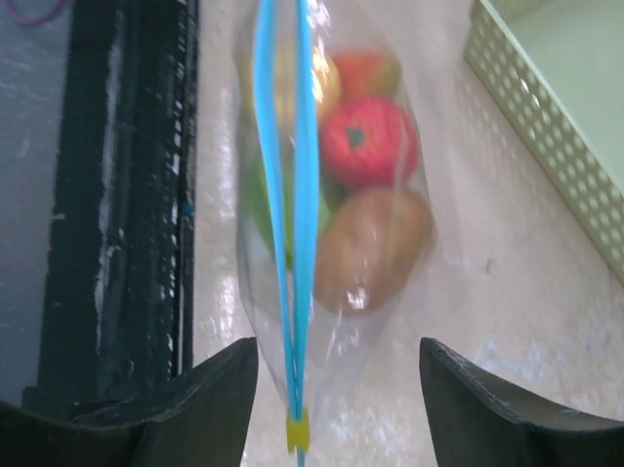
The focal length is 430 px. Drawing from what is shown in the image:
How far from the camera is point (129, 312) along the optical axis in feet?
1.219

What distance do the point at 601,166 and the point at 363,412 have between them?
258mm

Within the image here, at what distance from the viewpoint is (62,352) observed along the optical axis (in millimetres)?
369

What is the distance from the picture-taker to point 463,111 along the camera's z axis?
1.238 ft

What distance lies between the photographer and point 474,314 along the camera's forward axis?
0.345 m

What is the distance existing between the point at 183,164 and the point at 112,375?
19.1 cm

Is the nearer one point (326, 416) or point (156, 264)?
point (326, 416)

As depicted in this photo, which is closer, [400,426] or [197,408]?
[197,408]

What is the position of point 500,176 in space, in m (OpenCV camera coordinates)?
(0.167, -0.050, 0.363)

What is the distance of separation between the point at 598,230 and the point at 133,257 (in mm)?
393

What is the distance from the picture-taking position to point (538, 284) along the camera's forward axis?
34.4cm

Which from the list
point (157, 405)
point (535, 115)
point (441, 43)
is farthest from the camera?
point (441, 43)

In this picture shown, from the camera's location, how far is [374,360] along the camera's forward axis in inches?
13.70

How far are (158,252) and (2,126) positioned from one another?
19.5 centimetres

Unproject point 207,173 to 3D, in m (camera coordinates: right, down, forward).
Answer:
(-0.094, -0.055, 0.393)

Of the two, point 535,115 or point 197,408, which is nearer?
point 197,408

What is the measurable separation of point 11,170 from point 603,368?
1.784 feet

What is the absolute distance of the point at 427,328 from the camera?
1.141ft

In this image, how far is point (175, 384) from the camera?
3.81 inches

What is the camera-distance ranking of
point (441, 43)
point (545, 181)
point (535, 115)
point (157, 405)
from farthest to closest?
1. point (441, 43)
2. point (545, 181)
3. point (535, 115)
4. point (157, 405)

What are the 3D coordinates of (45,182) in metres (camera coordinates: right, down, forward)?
(-0.239, -0.046, 0.398)

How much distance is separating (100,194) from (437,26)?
0.347 meters

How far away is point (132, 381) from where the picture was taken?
14.19 inches
